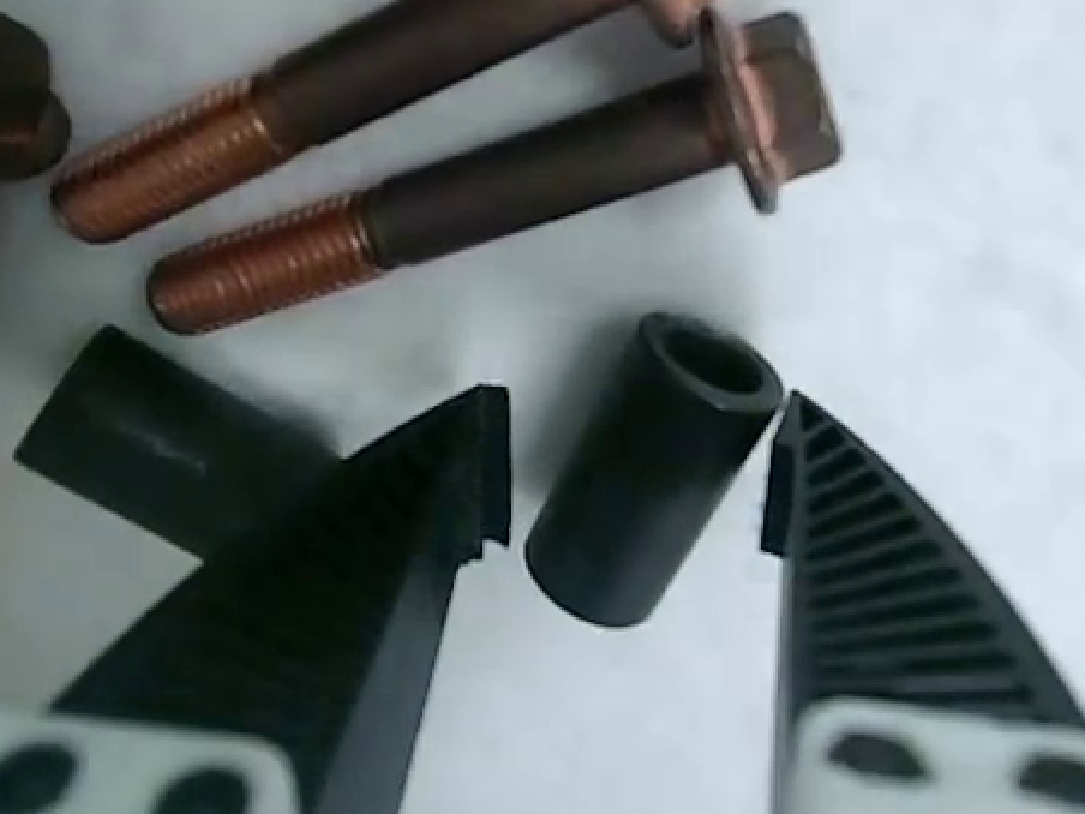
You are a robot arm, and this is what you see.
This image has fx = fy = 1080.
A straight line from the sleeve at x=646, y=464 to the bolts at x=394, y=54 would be 5 centimetres long.
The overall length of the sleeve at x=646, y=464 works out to 4 centimetres.
